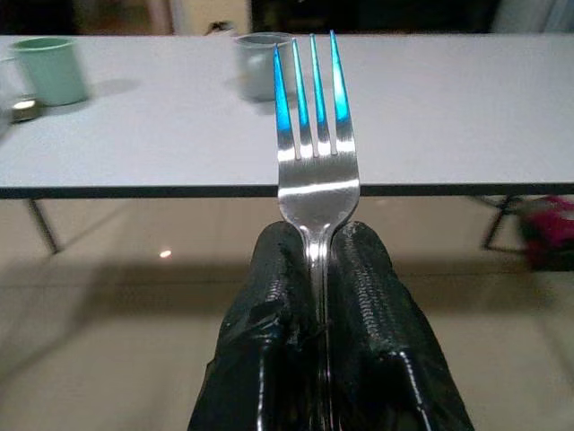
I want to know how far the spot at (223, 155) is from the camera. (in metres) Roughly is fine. Estimated at 0.41 metres.
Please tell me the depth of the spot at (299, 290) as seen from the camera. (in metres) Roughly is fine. It's about 0.07 metres away.
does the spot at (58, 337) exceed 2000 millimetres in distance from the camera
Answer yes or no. no
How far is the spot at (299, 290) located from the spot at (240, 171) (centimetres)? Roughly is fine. Somewhere around 32 centimetres.
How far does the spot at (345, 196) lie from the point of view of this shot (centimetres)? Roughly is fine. Maybe 11 centimetres.
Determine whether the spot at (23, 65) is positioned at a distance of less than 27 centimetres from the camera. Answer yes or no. no
